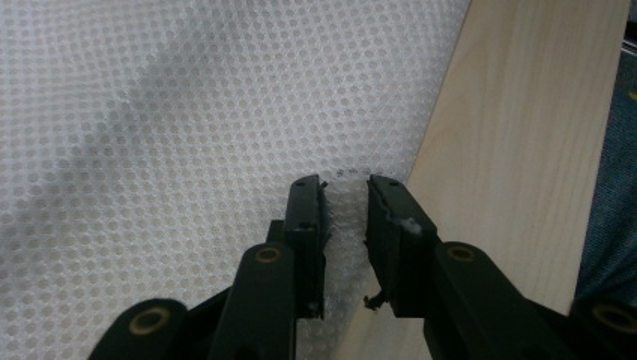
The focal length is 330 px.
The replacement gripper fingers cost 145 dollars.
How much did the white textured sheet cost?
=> The photo can't show what the white textured sheet cost, so I can't tell.
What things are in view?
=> Black gripper, white textured sheet, light wooden surface, dark blue fabric
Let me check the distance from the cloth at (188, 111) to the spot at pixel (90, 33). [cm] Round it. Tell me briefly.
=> I'd say 5 centimetres.
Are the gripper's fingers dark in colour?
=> Yes, the gripper's fingers are black.
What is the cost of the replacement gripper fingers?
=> The replacement gripper fingers cost 145 dollars.
